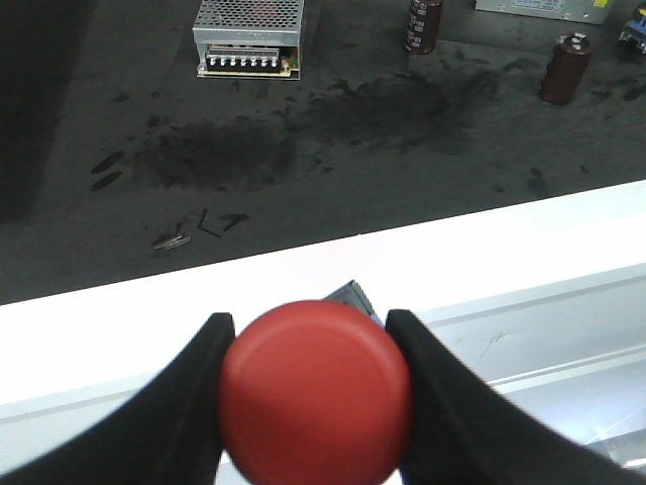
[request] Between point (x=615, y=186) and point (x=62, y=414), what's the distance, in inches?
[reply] I'd say 15.4 in.
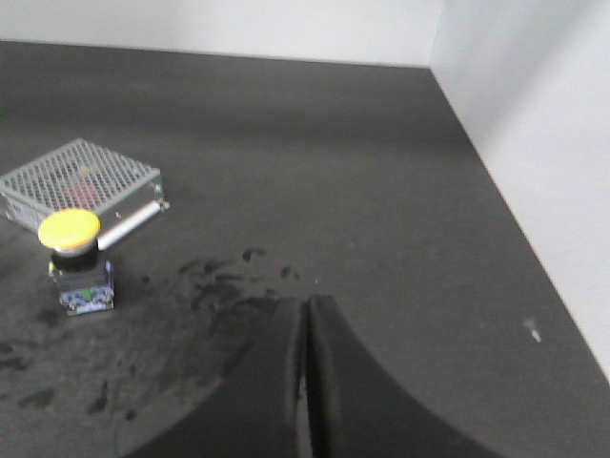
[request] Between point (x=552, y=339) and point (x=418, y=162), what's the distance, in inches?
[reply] I'd say 10.4 in.
